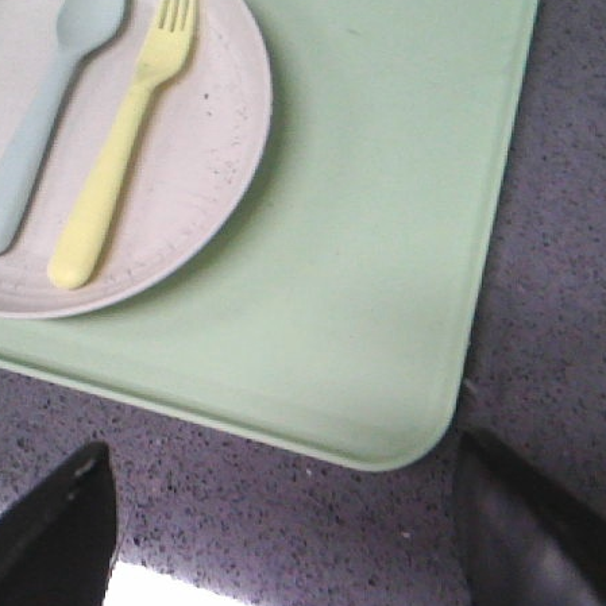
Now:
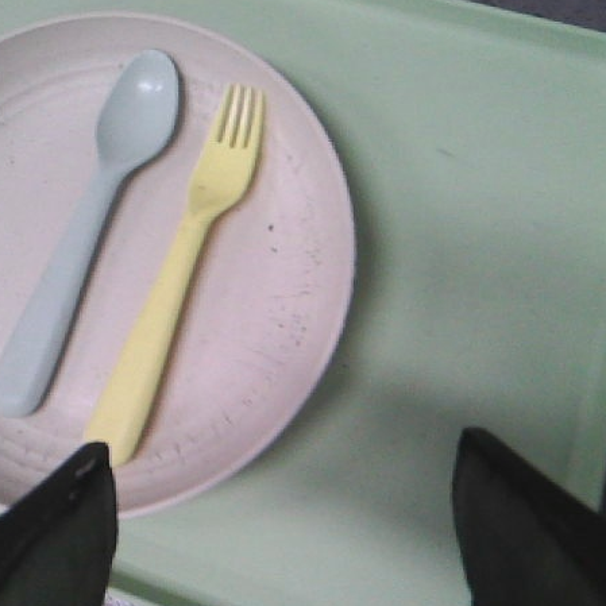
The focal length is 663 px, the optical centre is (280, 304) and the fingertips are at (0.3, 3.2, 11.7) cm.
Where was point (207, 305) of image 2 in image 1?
[152, 160]
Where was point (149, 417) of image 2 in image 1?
[104, 252]
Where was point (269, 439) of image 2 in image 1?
[195, 249]
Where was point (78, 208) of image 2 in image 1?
[41, 86]
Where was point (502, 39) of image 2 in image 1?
out of view
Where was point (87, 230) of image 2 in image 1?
[48, 102]
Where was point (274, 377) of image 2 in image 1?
[210, 211]
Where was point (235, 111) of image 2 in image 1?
[174, 1]
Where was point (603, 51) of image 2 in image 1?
out of view
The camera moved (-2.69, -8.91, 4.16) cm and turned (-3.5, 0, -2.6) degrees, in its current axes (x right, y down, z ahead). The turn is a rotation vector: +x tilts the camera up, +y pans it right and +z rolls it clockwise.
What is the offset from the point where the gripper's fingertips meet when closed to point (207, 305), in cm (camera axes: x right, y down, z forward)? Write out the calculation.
Match in image 1: (152, 160)
Lens distortion: small
With the camera's turn undone = (152, 160) rotated by (3.5, 0, 2.6) degrees = (158, 111)
Parallax in y = 111 - 305 = -194 px
Pixels from centre = 111 - 304 = -193 px
Depth = (focal length × move down - pixels from centre × move ahead) / parallax = (663 × (-8.91) - (-193) × 4.16) / (-194) = (-5907.33 - (-802.88)) / (-194) = -5104.45 / (-194) = 26.3 cm
Right of the camera = (x - centre x) × depth / focal length = (207 - 280) × 26.3 / 663 = -2.9 cm
Down from the camera = (y - centre y) × depth / focal length = (305 - 304) × 26.3 / 663 = 0.0 cm
From the fingertips = (right, down, depth) - fingertips = (-2.9, 0.0, 26.3) - (0.3, 3.2, 11.7) = (-3.2, -3.2, 14.6) cm
If I closed now, would that point be between the fingertips? no
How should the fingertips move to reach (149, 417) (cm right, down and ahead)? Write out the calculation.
Match in image 1: (104, 252)
Lens distortion: small
With the camera's turn undone = (104, 252) rotated by (3.5, 0, 2.6) degrees = (106, 203)
Parallax in y = 203 - 417 = -214 px
Pixels from centre = 203 - 304 = -101 px
Depth = (focal length × move down - pixels from centre × move ahead) / parallax = (663 × (-8.91) - (-101) × 4.16) / (-214) = (-5907.33 - (-420.16)) / (-214) = -5487.17 / (-214) = 25.6 cm
Right of the camera = (x - centre x) × depth / focal length = (149 - 280) × 25.6 / 663 = -5.1 cm
Down from the camera = (y - centre y) × depth / focal length = (417 - 304) × 25.6 / 663 = 4.4 cm
From the fingertips = (right, down, depth) - fingertips = (-5.1, 4.4, 25.6) - (0.3, 3.2, 11.7) = (-5.4, 1.2, 13.9) cm
If I closed now, would that point be between the fingertips? no
